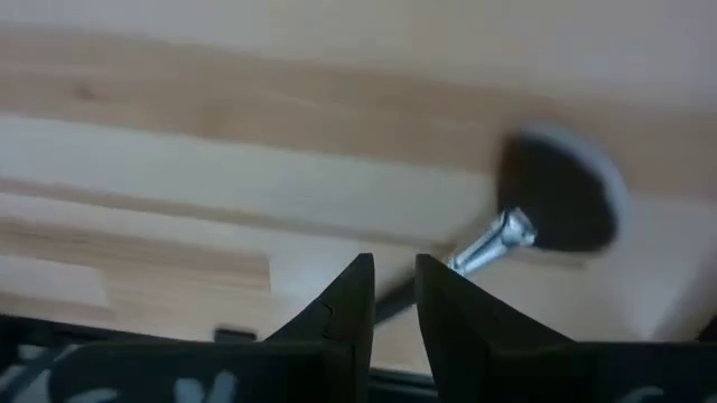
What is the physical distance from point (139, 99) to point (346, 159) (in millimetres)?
94

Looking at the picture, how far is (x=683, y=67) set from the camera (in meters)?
0.129

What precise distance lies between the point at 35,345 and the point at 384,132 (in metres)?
0.266

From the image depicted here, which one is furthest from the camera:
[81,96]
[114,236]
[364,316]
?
[114,236]

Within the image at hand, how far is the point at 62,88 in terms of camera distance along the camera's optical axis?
15.8 cm

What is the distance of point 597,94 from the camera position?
13.7cm

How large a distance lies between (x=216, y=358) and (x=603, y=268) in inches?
7.64

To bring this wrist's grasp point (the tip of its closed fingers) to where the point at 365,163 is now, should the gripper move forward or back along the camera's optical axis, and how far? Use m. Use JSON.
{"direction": "forward", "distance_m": 0.052}

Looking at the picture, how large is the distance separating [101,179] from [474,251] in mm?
188

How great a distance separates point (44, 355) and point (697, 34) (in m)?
0.374

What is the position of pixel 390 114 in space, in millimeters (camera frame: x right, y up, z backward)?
(13, 36, -149)

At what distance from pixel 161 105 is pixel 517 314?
0.159 meters

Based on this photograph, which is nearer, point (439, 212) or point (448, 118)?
point (448, 118)

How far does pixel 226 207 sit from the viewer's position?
7.13 inches

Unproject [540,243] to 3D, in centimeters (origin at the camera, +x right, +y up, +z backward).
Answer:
(8.6, -1.9, -17.2)

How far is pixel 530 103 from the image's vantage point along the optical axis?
0.141m

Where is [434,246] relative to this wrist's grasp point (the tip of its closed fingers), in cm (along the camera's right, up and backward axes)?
(2.6, -0.3, -7.1)

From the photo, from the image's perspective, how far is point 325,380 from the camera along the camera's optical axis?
3.7 cm

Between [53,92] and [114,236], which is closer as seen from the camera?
[53,92]

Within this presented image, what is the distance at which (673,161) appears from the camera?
146mm

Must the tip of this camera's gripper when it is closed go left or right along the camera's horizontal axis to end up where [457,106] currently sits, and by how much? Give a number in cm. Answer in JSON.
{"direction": "right", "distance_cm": 2.9}

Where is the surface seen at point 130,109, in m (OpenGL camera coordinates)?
(-0.101, 0.042, -0.159)

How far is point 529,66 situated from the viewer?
13.4 centimetres

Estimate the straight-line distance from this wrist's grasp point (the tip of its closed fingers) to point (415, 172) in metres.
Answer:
0.062

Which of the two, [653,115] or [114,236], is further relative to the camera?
[114,236]

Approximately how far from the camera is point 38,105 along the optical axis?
163mm

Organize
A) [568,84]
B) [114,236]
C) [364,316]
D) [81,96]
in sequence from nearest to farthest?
[364,316] < [568,84] < [81,96] < [114,236]
